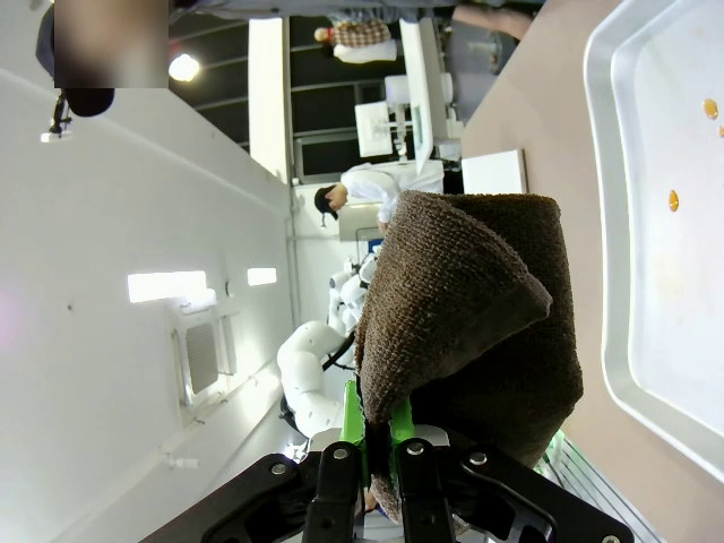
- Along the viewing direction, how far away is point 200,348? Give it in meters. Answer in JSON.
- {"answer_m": 3.10}
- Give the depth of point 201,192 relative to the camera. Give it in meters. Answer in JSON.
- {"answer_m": 3.39}
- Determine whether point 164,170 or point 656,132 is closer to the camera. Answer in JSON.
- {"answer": "point 656,132"}
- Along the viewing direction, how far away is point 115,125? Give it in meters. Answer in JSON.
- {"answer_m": 2.13}
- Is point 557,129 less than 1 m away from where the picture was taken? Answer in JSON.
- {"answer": true}
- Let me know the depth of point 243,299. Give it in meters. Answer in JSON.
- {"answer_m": 4.15}
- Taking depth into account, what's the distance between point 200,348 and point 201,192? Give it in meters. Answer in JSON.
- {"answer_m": 1.35}
